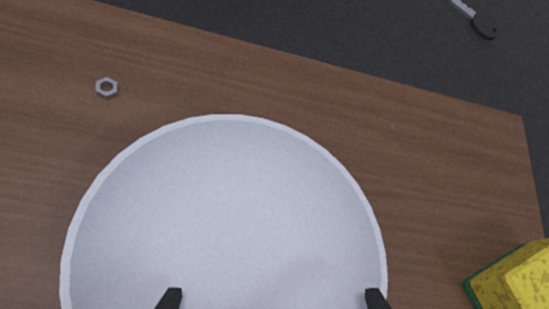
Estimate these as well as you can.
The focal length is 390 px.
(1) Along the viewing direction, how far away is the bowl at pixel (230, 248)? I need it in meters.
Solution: It's 0.185 meters away.
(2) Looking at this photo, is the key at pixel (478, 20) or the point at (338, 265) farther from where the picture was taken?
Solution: My answer is the key at pixel (478, 20).
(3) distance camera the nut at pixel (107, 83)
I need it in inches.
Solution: It's roughly 8.0 inches from the lens.
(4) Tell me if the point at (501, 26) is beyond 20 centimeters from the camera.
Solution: Yes
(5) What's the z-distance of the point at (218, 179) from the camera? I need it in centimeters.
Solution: I'd estimate 19.4 centimeters.
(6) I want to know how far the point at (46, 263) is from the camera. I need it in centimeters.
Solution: The camera is 16.7 centimeters from the point at (46, 263).
